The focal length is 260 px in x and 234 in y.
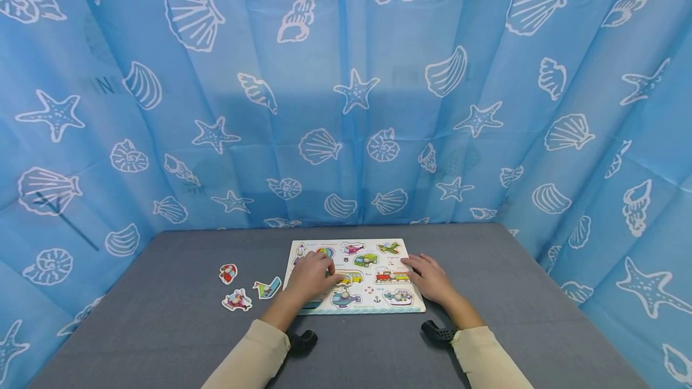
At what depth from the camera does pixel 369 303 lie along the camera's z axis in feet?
1.752

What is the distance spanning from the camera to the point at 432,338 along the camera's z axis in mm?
459

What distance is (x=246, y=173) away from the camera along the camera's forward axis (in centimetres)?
63.9

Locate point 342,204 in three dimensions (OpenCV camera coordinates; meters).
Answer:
(0.004, 0.032, 0.686)

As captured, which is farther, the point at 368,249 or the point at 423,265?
the point at 368,249

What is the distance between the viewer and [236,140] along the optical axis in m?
0.584

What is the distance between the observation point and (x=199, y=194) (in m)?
0.684

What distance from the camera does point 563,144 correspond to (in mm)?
612

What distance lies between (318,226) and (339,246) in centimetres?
11.5

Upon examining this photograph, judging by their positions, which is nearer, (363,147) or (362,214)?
(363,147)

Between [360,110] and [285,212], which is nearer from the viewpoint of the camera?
[360,110]

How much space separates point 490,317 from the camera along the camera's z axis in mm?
505

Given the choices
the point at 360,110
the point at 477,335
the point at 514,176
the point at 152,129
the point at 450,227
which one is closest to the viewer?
the point at 477,335

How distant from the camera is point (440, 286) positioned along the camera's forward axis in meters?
0.498

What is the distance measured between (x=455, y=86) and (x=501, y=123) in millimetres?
161

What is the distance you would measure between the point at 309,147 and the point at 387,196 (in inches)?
9.72

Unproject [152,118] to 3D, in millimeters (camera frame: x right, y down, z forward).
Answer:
(-415, -183, 564)

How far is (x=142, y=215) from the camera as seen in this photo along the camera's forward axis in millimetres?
684

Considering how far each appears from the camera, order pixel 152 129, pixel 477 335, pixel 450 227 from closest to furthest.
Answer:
pixel 477 335 < pixel 152 129 < pixel 450 227

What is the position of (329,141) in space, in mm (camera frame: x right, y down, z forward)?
(-28, -132, 587)

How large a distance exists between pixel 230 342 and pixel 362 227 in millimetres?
435

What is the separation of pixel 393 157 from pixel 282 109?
273mm

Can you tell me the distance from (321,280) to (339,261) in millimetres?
127
